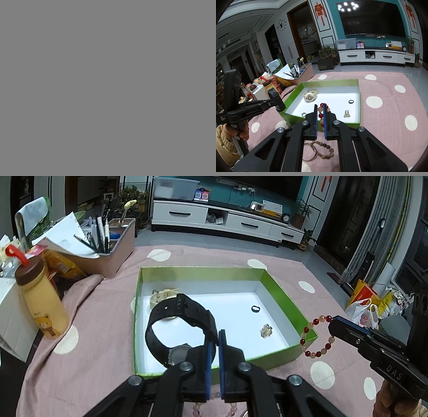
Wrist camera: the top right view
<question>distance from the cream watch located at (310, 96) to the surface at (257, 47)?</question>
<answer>417.6cm</answer>
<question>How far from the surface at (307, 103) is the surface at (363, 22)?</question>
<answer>203.7cm</answer>
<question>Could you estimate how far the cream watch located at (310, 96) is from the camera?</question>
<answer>36.9cm</answer>
